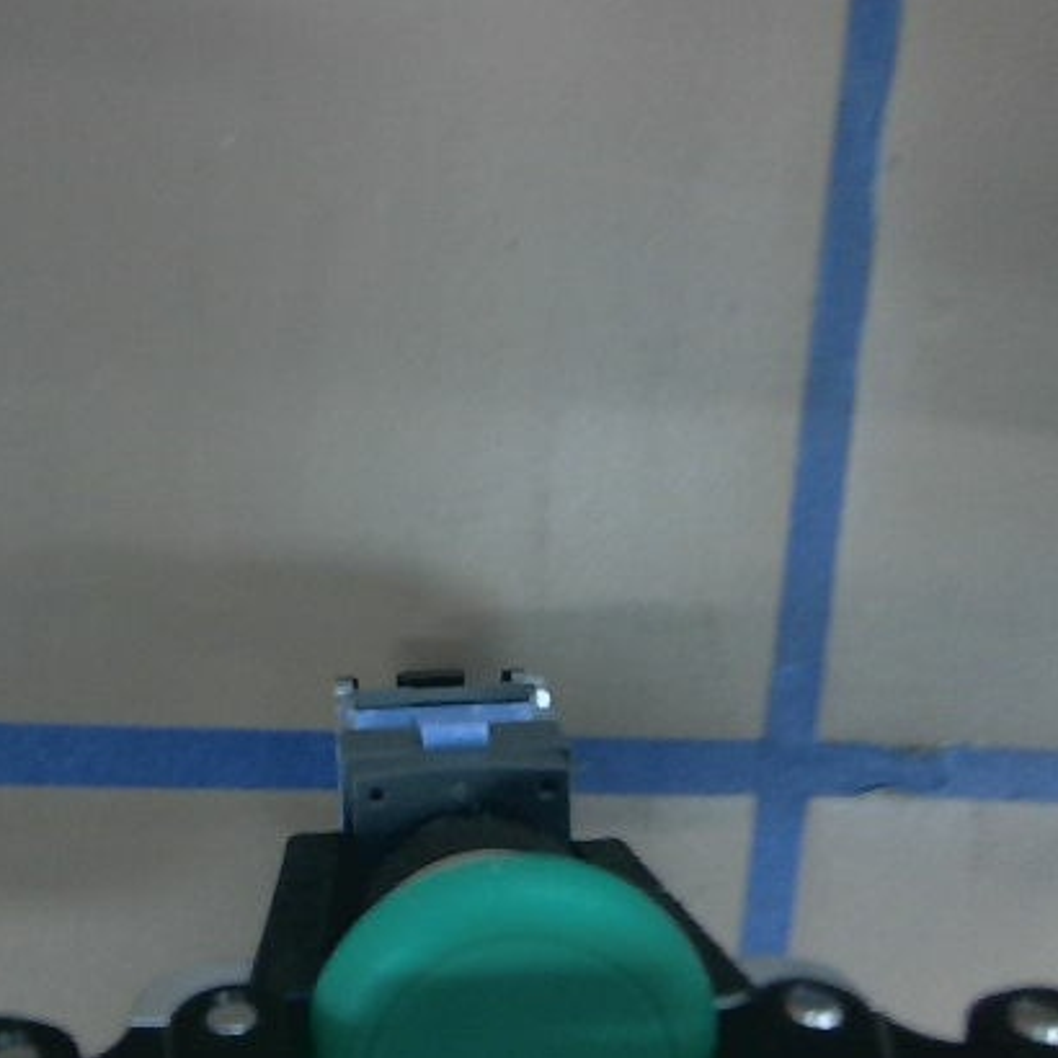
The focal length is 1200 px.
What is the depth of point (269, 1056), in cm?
10.7
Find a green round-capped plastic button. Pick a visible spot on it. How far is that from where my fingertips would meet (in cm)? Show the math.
Where the fingertips would meet: at (458, 906), depth ≈ 16.0 cm
Green round-capped plastic button: at (504, 974), depth ≈ 10.7 cm
Ahead = object depth − fingertip depth = 10.7 − 16.0 = -5.3 cm
Right of the fingertips ≈ 0.0 cm
Down from the fingertips ≈ -1.3 cm
Straight-line distance = √(ahead² + right² + down²) = √((-5.3)² + 0.0² + (-1.3)²) = 5.5 cm
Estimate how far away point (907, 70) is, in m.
0.205
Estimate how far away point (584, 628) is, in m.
0.203
